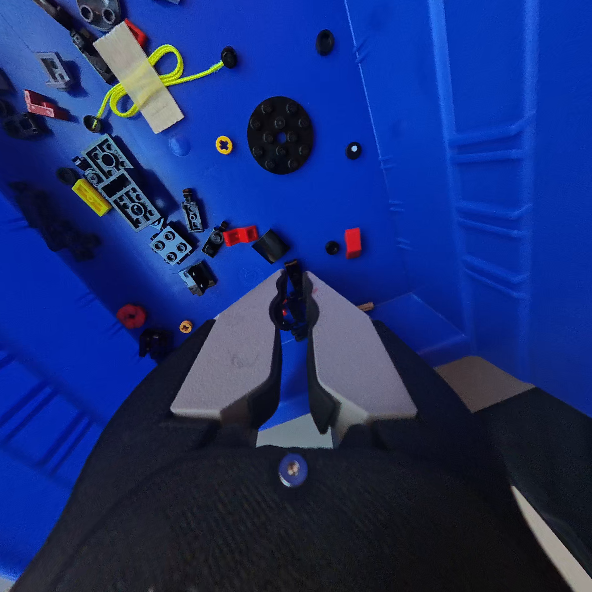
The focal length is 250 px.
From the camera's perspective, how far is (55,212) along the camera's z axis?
0.422 ft

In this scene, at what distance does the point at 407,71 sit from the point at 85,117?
5.28 inches

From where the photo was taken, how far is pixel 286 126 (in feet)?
0.389

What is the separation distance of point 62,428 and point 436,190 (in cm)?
19.5

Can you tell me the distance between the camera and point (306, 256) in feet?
0.494

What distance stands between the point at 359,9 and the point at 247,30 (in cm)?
4.6

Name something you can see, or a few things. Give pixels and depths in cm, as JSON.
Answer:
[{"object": "blue bin", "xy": [480, 160], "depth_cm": 7.8}]

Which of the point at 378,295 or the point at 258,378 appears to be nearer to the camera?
the point at 258,378

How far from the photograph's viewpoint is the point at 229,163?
0.412 ft

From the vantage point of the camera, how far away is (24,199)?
0.119 metres

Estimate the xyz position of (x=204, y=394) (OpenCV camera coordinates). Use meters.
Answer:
(-0.025, 0.027, 0.068)

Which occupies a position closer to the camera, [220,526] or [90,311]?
[220,526]

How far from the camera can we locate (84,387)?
0.128 metres

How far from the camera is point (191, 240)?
0.142 meters

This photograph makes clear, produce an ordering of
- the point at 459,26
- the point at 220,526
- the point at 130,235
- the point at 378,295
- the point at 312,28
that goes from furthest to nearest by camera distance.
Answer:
the point at 378,295 → the point at 130,235 → the point at 312,28 → the point at 459,26 → the point at 220,526

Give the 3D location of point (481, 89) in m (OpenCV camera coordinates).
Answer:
(0.052, -0.058, 0.069)

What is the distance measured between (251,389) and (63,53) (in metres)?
0.156

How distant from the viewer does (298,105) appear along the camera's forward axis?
0.115 metres
